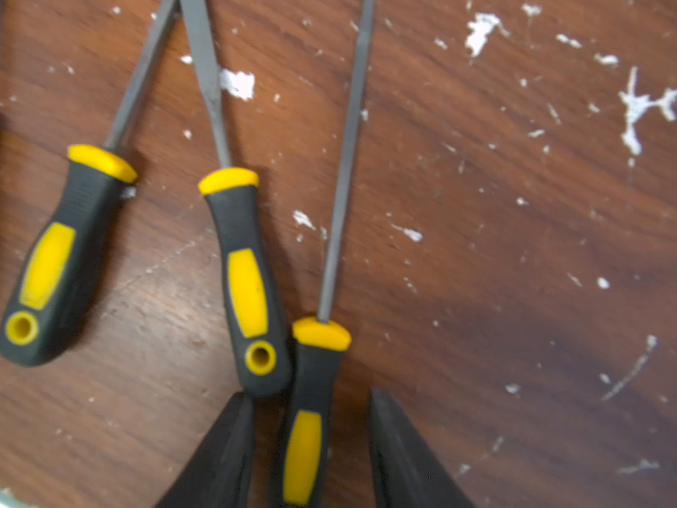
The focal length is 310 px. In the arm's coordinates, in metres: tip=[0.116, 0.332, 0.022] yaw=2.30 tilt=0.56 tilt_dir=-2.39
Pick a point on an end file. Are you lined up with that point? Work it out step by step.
End file: at (317, 368)
Where the gripper would land: (299, 410)
Error right in the image ≈ 0.006 m
Error up in the image ≈ 0.012 m
Image right, in the arm's axes = (cos(yaw), sin(yaw)) = (cos(2.30), sin(2.30)) = (-0.666, 0.746)
Image up, in the arm's axes = (-sin(yaw), cos(yaw)) = (-0.746, -0.666)
Move = error right × image right + error up × image up = 0.006 × (-0.666, 0.746) + 0.012 × (-0.746, -0.666) = (-0.013, -0.004) m
Target = tip + move = (0.116, 0.332) + (-0.013, -0.004) = (0.103, 0.328) m
Distance to move = √((-0.013)² + (-0.004)²) = 0.014 m
Lined up (within 0.02 m)? 0.014 < 0.02, so yes
